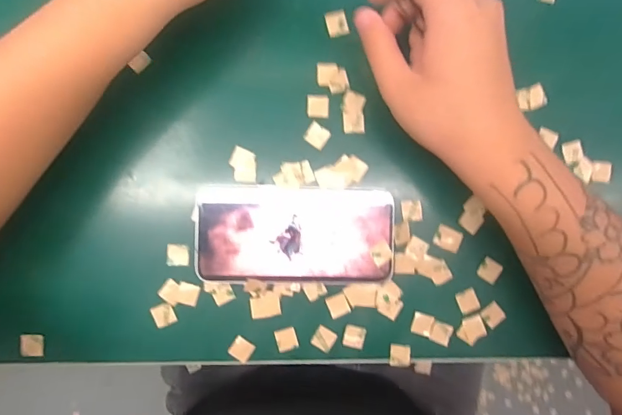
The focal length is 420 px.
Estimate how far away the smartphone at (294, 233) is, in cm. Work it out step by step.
Edges: (195, 232), (393, 234)
Actual size parallel to the image plane ≈ 14.8 cm
Size in pixels = √((393 - 195)² + (234 - 232)²) = 198 px
Distance from the camera = focal length × actual size / size in pixels = 420 × 14.8 / 198 = 31.4 cm
